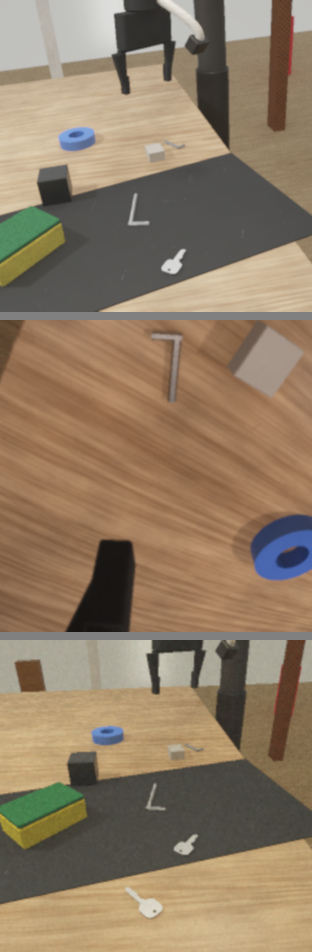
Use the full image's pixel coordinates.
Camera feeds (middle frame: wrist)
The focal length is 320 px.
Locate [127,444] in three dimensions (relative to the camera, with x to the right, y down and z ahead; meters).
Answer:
(-0.019, -0.021, 0.211)

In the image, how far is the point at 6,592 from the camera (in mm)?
329

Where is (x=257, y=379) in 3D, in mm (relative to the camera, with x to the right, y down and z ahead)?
(55, -53, 163)

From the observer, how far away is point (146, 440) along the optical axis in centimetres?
20.9

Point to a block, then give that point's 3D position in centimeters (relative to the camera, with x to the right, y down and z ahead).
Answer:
(265, 359), at (5.8, -6.2, 15.6)

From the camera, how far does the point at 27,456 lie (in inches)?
8.54

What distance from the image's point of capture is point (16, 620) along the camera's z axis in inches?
14.70

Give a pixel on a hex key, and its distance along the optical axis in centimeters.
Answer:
(175, 359), 17.2 centimeters

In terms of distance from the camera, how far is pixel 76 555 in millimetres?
282

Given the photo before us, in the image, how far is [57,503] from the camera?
24.3cm

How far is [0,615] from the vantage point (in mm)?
368

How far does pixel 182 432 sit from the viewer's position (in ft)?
0.674
